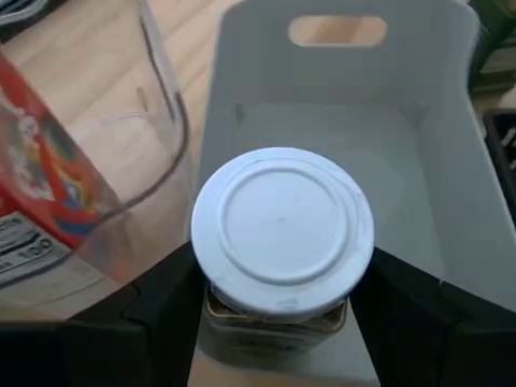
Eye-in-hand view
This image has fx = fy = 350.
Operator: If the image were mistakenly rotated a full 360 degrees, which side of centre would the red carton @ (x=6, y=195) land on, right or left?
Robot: left
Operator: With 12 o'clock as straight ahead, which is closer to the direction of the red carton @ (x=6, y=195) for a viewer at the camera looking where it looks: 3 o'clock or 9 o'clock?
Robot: 9 o'clock
